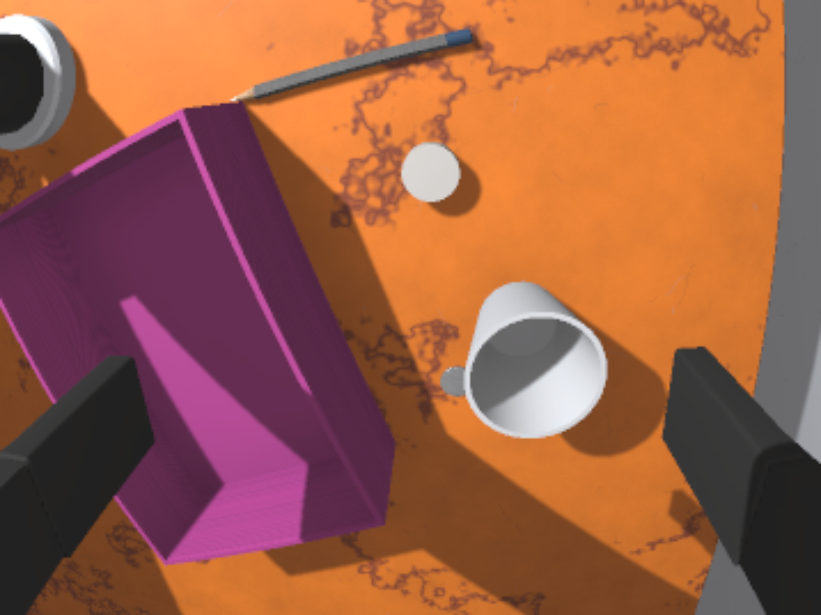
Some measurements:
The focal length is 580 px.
- Is point (505, 95) on the gripper's line, within 5 cm? Reply YES or NO.
= NO
- Would lining up on the pencil at (356, 63) mean heading right? Reply YES or NO.
= NO
- How far is the bin at (198, 338) from the end effector fingertips (cm)? Round it. Just the number.
= 31
- Where's the cup at (533, 363) relative to the claw, left or right?
= right
- What is the Euclidean distance from the gripper fingertips to the cap at (429, 170) (cm)? Round it. Just the number.
= 23
